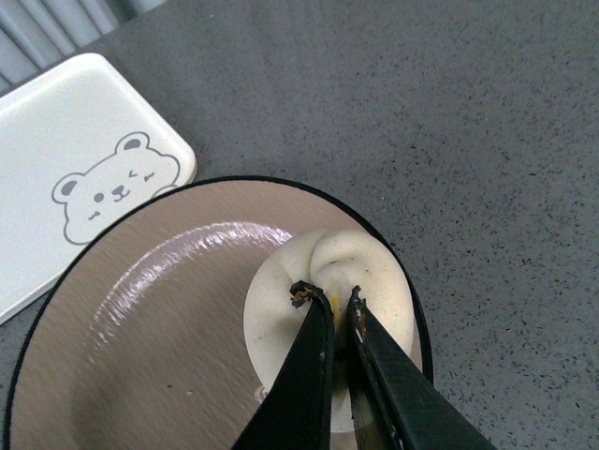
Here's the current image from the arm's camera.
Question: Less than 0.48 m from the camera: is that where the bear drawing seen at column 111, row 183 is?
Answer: yes

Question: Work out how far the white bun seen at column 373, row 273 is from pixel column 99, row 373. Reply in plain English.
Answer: approx 0.189 m

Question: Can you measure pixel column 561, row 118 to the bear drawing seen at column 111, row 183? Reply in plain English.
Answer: Just about 0.384 m.

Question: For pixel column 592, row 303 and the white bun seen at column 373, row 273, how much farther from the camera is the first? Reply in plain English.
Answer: About 0.119 m.

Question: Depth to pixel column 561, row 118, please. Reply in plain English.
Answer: It's 0.293 m away.

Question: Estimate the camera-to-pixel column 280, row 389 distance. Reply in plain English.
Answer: Looks like 0.066 m.

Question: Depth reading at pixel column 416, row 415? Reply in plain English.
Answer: Depth: 0.061 m.

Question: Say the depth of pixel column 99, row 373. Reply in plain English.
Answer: It's about 0.214 m away.

